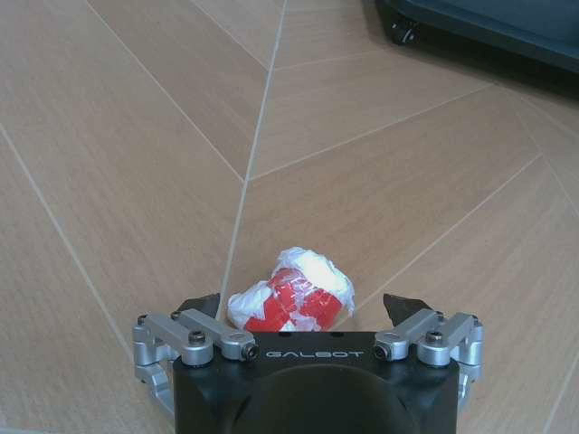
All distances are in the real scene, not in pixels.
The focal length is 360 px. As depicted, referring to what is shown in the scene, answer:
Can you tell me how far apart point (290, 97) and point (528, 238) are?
0.994 feet

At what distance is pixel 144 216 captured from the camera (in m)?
0.26

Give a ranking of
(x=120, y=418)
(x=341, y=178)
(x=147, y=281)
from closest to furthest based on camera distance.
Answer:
(x=120, y=418), (x=147, y=281), (x=341, y=178)

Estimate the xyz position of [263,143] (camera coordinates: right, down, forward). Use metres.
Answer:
(-0.021, -0.076, 0.347)

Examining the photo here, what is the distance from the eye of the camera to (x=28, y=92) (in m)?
0.30

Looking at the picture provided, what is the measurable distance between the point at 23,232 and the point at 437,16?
58.3 centimetres

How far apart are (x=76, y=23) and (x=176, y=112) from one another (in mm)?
174

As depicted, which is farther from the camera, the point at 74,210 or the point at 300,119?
the point at 300,119

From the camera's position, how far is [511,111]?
1.840 ft

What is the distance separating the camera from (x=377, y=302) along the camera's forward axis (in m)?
0.27

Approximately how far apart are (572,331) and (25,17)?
1.999ft

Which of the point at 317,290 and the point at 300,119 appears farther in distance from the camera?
the point at 300,119

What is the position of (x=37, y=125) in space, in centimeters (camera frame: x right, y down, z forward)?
(-20.0, -7.7, 28.3)

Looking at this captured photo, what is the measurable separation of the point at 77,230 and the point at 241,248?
0.11m

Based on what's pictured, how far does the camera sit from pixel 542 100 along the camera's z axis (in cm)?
62.6

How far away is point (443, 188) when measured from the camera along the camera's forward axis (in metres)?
0.39

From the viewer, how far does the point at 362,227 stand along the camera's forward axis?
1.031ft

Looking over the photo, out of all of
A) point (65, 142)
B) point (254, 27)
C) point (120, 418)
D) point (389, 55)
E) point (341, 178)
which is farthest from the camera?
point (389, 55)

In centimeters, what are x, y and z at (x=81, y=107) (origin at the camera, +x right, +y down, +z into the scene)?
(-17.9, -10.0, 30.9)

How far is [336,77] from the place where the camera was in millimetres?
472

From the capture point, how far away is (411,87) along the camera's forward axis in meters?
0.52

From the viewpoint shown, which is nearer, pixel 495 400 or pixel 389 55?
pixel 495 400

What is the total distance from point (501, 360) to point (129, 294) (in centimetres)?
27.6
